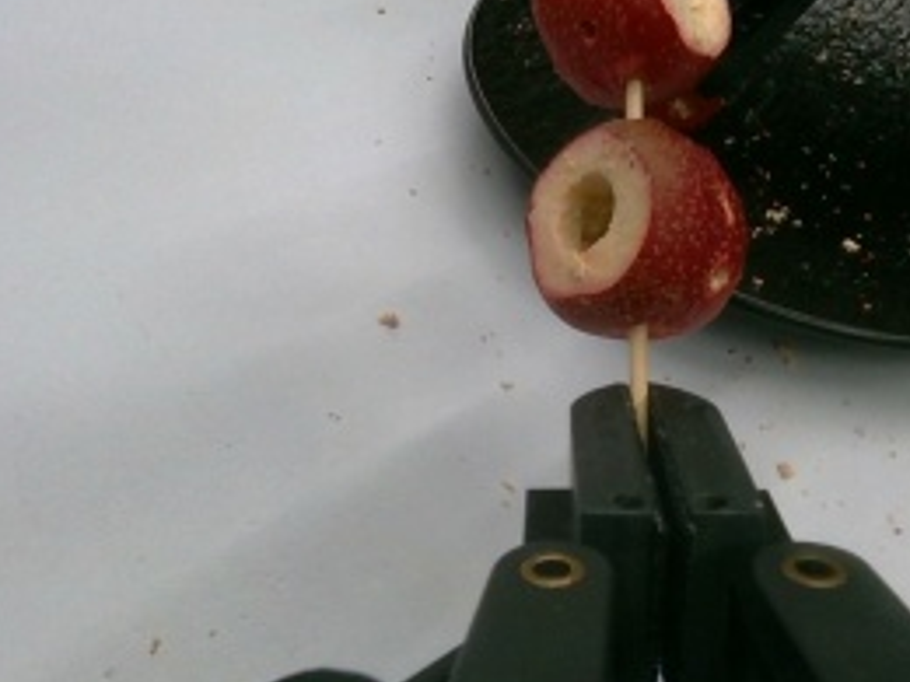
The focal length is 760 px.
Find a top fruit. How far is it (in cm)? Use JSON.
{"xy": [624, 33], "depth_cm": 9.8}
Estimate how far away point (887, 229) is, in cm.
21.4
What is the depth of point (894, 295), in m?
0.186
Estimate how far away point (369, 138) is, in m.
0.217
